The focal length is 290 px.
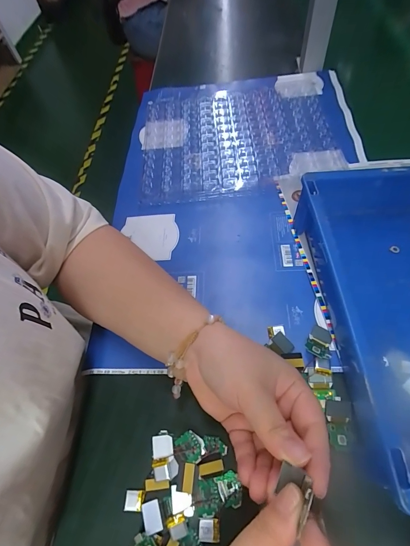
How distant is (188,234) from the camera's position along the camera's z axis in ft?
1.287

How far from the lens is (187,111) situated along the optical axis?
20.68 inches

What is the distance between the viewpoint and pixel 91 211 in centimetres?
33.3

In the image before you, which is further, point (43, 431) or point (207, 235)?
point (207, 235)

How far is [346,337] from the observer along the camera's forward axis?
11.41 inches

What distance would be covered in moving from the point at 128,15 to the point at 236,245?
1348 millimetres

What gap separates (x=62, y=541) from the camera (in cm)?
23.9

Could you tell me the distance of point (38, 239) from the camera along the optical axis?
267 mm

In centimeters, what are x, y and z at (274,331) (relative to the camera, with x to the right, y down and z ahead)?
(7.2, 6.1, 30.3)

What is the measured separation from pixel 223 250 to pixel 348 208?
16.4 centimetres

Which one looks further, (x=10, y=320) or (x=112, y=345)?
(x=112, y=345)

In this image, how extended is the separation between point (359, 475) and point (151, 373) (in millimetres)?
204

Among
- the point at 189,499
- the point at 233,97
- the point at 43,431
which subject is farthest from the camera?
the point at 233,97

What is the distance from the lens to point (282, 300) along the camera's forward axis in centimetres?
32.6

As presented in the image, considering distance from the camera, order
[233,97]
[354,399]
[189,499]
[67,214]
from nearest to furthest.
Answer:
1. [189,499]
2. [354,399]
3. [67,214]
4. [233,97]

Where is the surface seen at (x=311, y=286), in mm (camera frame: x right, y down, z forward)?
(120, 15, 328)

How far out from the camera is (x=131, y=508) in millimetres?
242

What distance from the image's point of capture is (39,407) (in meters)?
0.203

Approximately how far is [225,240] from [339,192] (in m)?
0.146

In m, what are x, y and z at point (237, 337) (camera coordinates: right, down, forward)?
(0.027, 0.052, 0.237)

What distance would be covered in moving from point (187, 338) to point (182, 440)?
0.097 m

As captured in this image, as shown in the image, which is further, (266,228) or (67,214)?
(266,228)

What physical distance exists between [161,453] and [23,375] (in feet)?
0.444
